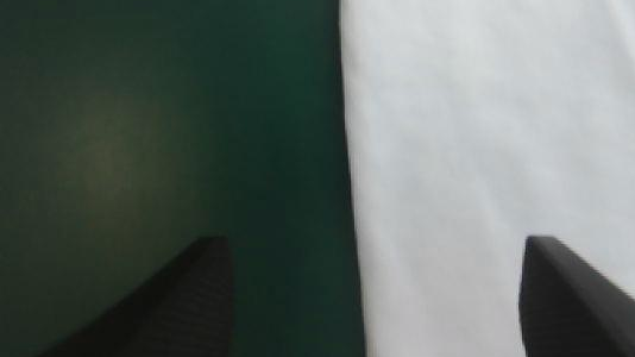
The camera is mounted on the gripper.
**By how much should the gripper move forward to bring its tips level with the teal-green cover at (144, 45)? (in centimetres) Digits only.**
6.5

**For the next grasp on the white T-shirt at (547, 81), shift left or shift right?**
right

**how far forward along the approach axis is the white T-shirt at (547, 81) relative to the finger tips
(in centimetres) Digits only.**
6.6

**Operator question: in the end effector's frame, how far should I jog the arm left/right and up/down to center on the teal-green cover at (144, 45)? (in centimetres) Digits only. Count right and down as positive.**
-6.7, -3.3

